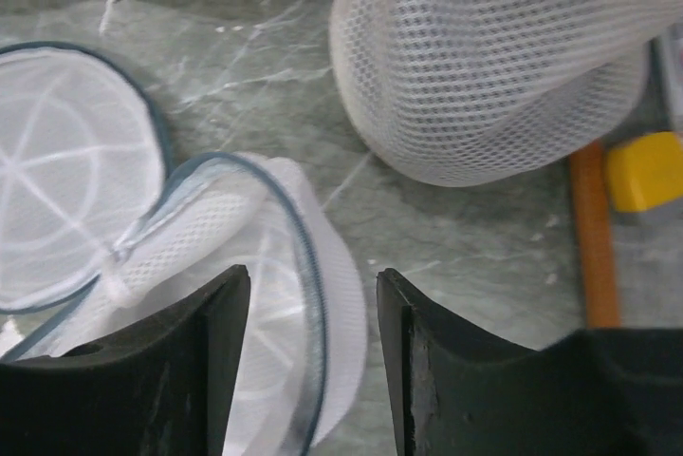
sideways move to the lid: left 16.3 cm
depth reading for the lid: 24.0 cm
